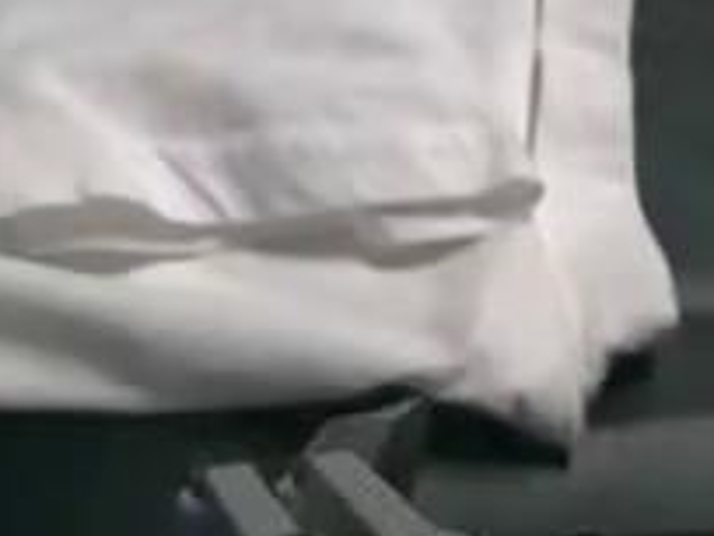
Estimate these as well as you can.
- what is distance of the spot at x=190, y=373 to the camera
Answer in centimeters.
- 27.6 cm.
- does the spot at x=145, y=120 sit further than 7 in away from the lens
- Yep.
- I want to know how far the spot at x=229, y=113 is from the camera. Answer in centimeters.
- 28.8 cm.
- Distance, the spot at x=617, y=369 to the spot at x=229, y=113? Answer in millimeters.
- 114 mm.
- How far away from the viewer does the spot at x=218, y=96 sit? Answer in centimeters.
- 29.1 cm.
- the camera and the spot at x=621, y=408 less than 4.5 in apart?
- Nope.
